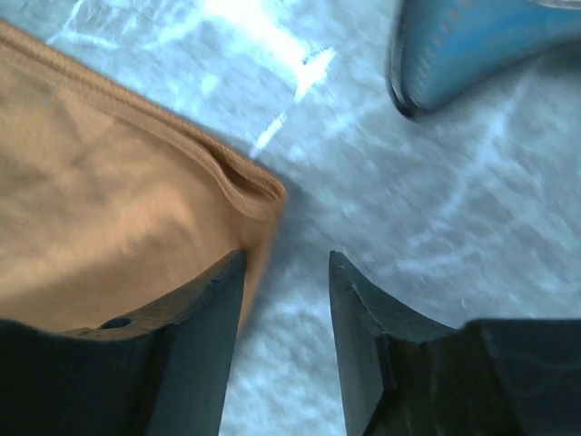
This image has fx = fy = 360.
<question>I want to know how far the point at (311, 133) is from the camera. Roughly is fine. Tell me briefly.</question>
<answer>Somewhere near 172 mm.</answer>
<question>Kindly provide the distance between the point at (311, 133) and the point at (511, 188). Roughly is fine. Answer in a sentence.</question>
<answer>It's about 98 mm.</answer>
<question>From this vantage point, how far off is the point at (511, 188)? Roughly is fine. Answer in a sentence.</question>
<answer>The camera is 168 mm from the point at (511, 188).</answer>
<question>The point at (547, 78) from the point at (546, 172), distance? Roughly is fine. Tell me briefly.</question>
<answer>41 mm or so.</answer>
